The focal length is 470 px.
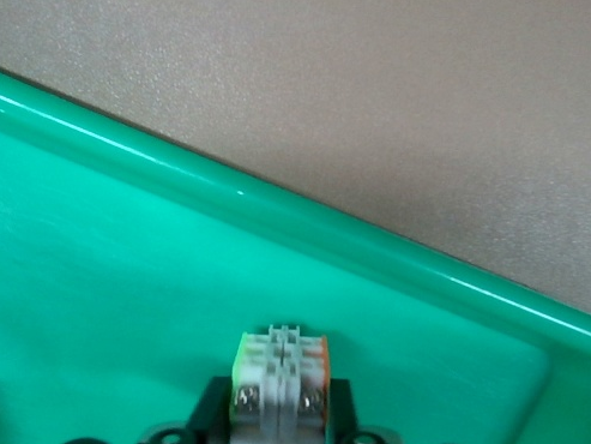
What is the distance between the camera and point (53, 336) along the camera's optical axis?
0.18 meters

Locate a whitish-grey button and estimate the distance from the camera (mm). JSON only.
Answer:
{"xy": [281, 401], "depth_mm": 134}

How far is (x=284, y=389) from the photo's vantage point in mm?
135

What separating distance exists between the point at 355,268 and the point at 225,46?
3.47 inches

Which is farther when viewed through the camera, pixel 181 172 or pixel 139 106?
pixel 139 106

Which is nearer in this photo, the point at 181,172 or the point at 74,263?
the point at 181,172

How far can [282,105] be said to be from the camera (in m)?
0.16

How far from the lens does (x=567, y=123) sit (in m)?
0.16

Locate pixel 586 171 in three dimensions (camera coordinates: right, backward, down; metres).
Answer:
(0.106, -0.166, -0.018)

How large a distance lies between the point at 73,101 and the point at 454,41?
0.433 ft

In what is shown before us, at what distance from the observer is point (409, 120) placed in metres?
0.16

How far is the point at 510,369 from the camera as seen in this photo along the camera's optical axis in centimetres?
17.6

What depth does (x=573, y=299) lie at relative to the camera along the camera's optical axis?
173mm

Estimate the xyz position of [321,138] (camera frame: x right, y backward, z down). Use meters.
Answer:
(0.009, -0.165, -0.029)

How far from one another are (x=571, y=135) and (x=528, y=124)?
0.02 m

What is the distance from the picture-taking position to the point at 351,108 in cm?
16.3

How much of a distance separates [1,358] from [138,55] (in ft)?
0.41
